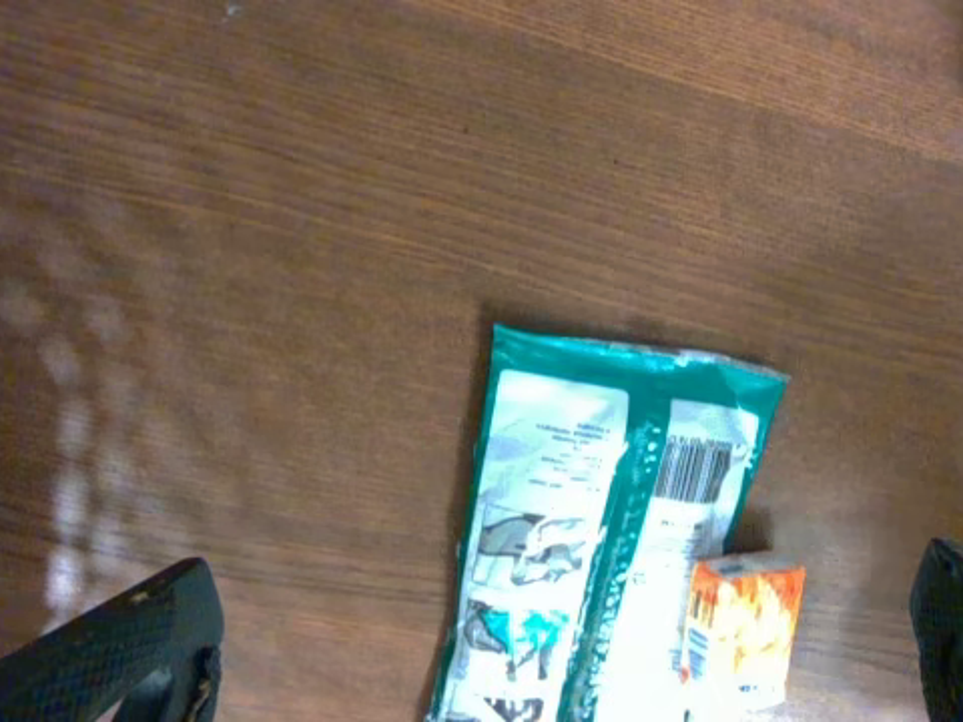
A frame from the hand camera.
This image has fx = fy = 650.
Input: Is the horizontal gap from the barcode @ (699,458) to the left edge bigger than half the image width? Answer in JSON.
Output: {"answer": "yes"}
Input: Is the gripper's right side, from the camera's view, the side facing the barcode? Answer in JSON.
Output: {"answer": "yes"}
